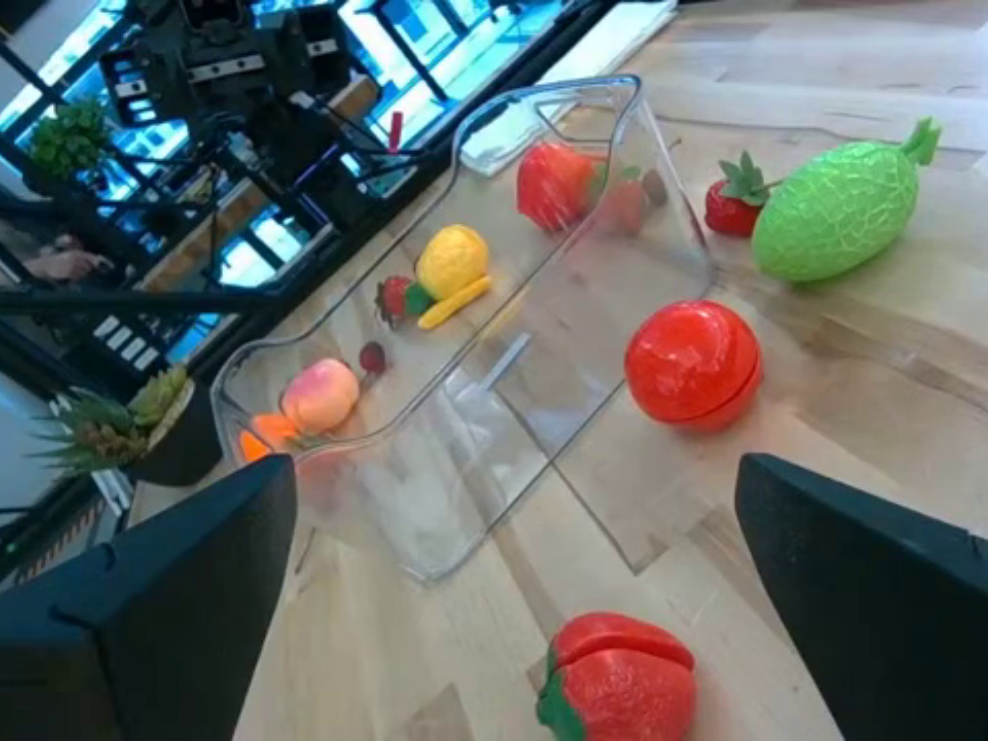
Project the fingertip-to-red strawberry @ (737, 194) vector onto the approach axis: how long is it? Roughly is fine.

246 mm

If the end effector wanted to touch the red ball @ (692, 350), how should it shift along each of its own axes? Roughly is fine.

right 74 mm, down 30 mm, forward 151 mm

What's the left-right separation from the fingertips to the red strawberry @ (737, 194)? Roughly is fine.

right 120 mm

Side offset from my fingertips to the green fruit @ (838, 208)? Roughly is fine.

right 133 mm

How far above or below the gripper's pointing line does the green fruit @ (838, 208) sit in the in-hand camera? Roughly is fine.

up 22 mm

